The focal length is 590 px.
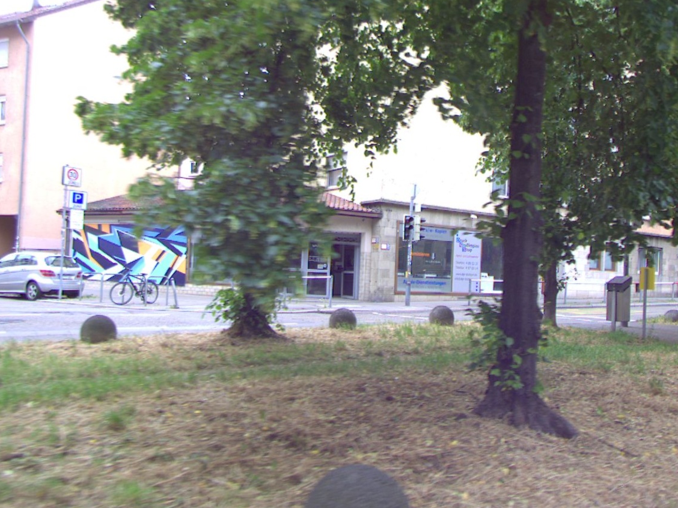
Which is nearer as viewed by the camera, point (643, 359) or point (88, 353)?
point (88, 353)

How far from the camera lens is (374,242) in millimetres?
21678

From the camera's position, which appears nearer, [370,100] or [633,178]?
[370,100]

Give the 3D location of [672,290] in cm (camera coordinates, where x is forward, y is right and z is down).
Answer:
(3197, 1800, 194)

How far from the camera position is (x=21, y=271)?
19.9 meters

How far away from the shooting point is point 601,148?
18.6 ft

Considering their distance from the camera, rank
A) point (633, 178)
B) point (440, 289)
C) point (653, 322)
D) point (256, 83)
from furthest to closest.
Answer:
1. point (440, 289)
2. point (653, 322)
3. point (633, 178)
4. point (256, 83)

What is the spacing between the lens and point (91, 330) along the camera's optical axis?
8.05m

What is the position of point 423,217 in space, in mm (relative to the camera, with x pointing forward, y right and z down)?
(22792, 3250, -1341)

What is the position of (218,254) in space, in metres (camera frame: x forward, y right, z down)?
(2.90, -0.59, 0.00)

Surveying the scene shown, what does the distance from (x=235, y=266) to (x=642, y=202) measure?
3.12 metres

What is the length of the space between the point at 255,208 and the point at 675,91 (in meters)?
3.53

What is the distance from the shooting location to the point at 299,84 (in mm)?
3457

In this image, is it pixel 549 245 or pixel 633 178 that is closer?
pixel 633 178

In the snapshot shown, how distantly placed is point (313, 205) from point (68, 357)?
14.3 ft

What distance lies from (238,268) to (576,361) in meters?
5.12

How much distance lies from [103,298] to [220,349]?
12330 mm

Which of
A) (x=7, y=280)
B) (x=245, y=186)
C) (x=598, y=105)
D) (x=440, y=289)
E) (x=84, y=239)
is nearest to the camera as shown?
(x=245, y=186)

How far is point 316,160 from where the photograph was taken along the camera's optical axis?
3307mm

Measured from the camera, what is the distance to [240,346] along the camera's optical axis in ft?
23.5

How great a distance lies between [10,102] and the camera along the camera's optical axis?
94.1 ft

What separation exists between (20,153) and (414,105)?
28.1 metres

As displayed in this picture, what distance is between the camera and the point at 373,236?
21.7 metres
